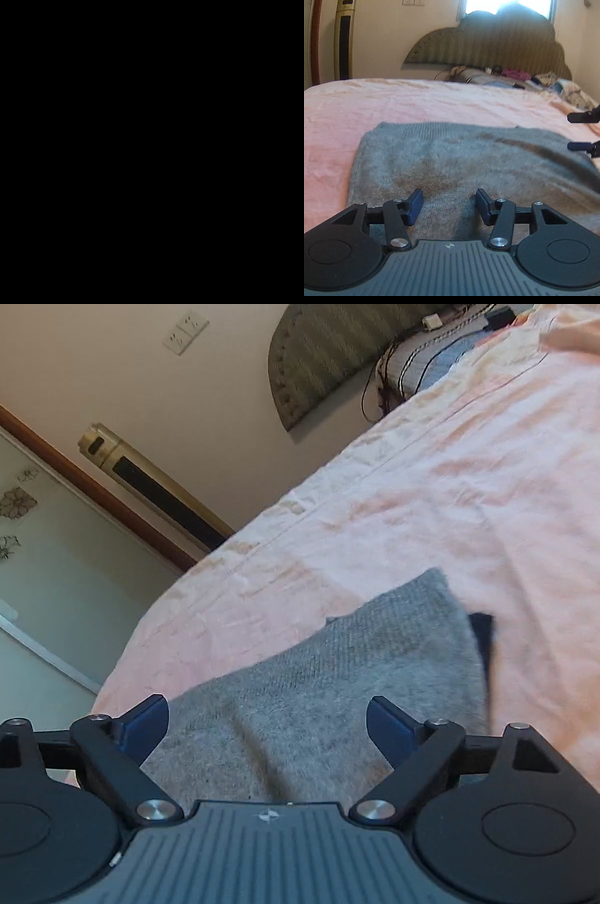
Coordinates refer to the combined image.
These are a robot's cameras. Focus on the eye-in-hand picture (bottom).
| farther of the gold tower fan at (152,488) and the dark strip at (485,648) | the gold tower fan |
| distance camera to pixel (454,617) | 0.182 meters |
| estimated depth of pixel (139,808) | 0.054 meters |
